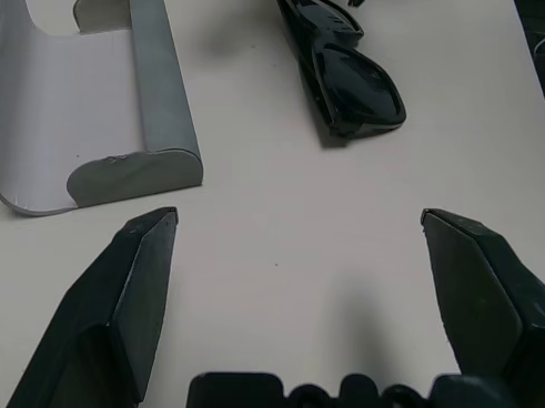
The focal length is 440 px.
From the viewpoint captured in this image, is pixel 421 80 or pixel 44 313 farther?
pixel 421 80

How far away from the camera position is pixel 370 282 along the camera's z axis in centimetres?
16.7

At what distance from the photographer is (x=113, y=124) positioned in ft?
0.722

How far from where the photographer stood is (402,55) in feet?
0.861

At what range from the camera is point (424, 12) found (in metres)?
0.296

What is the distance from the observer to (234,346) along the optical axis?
15.1cm

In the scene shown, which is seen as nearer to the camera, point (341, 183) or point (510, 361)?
point (510, 361)

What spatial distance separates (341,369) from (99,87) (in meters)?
0.195

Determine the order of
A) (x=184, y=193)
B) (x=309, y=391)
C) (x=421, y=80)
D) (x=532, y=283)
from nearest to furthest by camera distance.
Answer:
(x=309, y=391)
(x=532, y=283)
(x=184, y=193)
(x=421, y=80)

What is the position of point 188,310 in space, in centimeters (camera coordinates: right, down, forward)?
(-3.1, 3.9, 16.0)

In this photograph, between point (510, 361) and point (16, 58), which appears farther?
point (16, 58)

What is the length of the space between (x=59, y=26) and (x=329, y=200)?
0.731ft

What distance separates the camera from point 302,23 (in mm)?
250

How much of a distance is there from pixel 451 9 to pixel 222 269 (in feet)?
0.823

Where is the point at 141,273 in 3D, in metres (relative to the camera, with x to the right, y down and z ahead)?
(-0.028, 0.015, 0.094)

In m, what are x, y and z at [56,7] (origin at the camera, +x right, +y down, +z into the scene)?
(-0.153, -0.139, 0.300)

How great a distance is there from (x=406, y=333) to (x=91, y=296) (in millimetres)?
113

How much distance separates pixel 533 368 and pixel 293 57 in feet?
0.725

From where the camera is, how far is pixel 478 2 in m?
0.305

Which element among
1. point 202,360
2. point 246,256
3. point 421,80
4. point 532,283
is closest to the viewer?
point 532,283

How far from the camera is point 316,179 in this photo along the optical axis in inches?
7.86

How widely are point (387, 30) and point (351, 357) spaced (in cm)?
21.7

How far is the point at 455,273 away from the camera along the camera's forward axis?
0.102 metres
